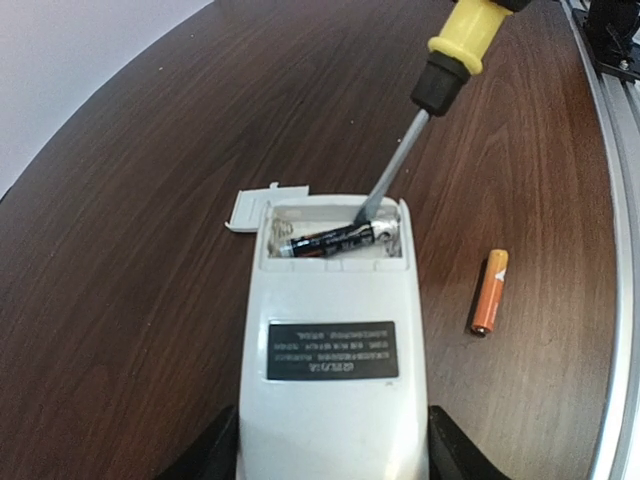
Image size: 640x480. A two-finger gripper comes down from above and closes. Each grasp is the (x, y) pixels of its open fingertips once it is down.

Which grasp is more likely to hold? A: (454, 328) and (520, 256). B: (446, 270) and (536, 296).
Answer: B

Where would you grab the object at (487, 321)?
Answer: [[459, 284], [519, 301]]

